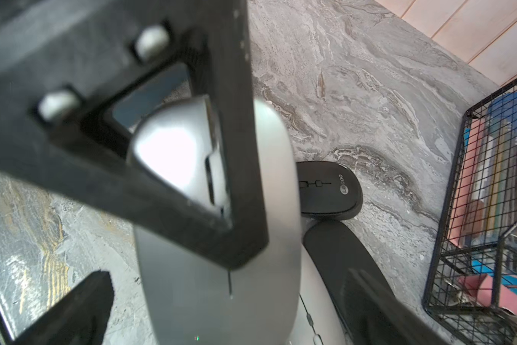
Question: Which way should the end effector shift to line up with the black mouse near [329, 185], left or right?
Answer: right

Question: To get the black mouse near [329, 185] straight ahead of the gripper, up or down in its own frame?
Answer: down

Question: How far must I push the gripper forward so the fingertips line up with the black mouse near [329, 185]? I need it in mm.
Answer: 160

